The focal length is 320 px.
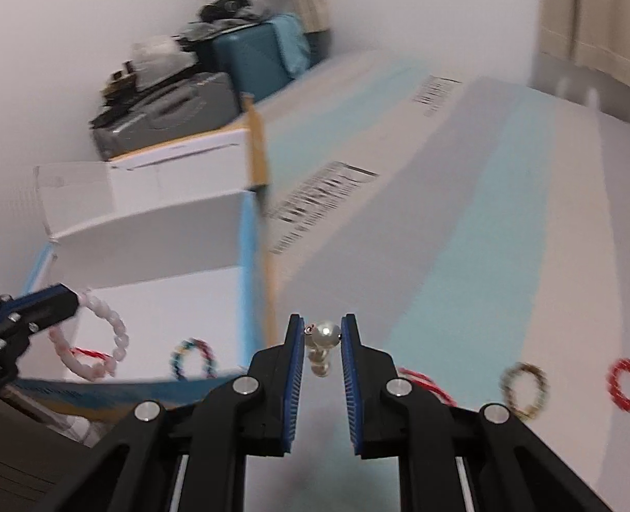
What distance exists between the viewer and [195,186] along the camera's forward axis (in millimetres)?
574

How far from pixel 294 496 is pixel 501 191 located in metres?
0.55

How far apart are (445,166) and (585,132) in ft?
1.68

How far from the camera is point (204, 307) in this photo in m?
0.40

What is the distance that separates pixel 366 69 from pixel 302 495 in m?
1.12

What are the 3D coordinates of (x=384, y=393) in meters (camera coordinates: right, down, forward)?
(0.017, 0.035, 0.074)

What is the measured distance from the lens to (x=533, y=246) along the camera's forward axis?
39.4 centimetres

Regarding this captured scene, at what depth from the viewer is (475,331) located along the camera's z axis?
32.0 centimetres

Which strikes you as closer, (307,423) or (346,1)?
(307,423)

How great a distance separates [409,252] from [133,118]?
76.6 cm

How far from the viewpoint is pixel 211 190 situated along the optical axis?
57.8 cm

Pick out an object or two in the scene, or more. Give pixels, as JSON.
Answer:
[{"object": "red cord bracelet", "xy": [87, 352]}, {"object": "red beaded ring", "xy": [628, 384]}, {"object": "multicoloured beaded bracelet", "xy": [193, 358]}]

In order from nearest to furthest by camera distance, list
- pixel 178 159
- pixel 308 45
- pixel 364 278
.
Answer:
pixel 364 278, pixel 178 159, pixel 308 45

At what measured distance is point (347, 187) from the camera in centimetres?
54.9

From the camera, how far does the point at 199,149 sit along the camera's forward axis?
1.822ft

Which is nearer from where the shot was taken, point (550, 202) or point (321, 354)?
point (321, 354)

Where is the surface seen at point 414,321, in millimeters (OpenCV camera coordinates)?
(112, 74, 343)

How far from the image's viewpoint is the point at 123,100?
72.8 centimetres
